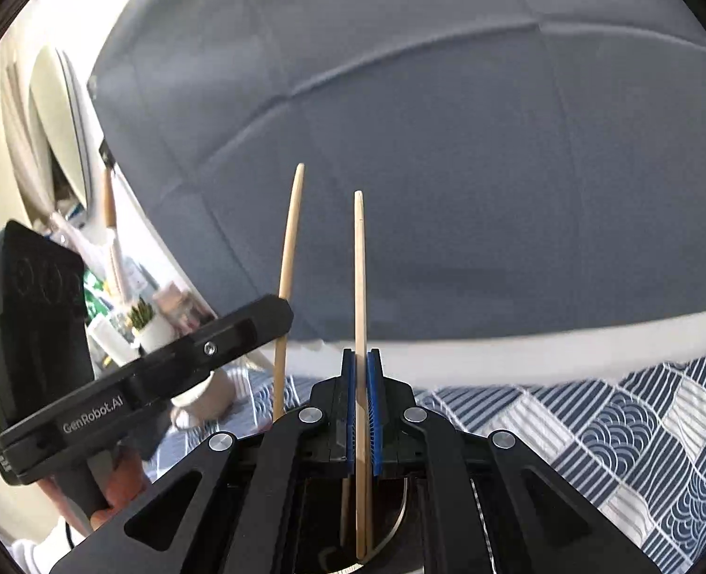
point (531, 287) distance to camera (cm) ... 24.5
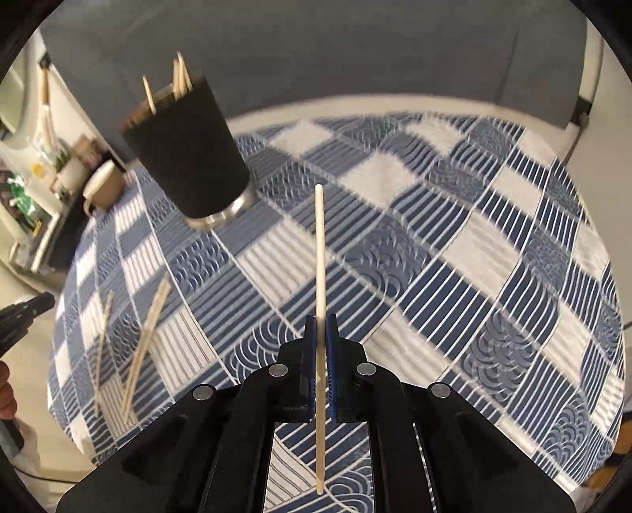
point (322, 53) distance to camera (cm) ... 29.3
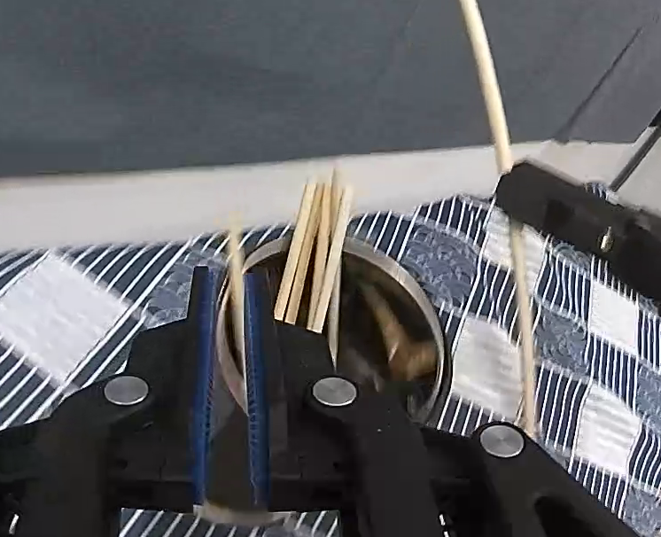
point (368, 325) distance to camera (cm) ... 26.2
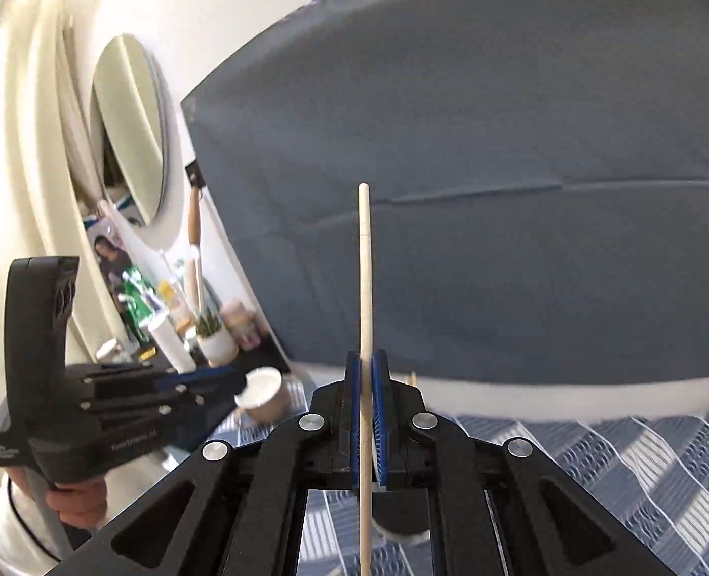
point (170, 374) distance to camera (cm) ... 17.3
